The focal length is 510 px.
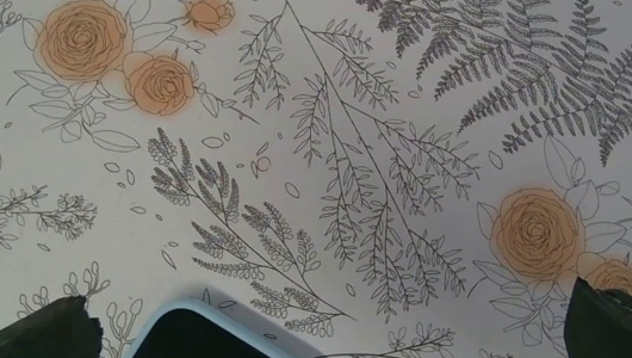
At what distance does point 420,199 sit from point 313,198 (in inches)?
1.81

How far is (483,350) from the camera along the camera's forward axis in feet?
0.690

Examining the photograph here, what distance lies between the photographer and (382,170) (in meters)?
0.221

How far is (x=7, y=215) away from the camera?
21.1 centimetres

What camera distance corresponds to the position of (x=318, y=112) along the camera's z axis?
0.223 m

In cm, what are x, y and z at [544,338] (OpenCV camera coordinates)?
(9.4, 6.5, 21.2)

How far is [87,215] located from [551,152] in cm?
20.0

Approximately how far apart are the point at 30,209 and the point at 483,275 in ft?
0.617

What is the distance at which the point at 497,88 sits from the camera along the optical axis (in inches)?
9.01

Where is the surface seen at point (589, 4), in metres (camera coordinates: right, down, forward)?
(0.133, -0.085, 0.238)

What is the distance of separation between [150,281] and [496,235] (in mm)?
144

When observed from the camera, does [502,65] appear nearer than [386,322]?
No

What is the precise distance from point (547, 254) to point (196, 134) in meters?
0.159

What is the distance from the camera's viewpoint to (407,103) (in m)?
0.226

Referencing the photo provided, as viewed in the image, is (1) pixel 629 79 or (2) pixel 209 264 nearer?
(2) pixel 209 264

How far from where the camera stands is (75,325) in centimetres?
9.4

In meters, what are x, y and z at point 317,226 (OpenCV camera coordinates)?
(0.001, 0.019, 0.216)

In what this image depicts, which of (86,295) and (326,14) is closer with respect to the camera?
(86,295)

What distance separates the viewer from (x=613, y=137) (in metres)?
0.228

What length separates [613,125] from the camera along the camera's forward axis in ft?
0.749

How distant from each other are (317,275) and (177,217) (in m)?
0.062
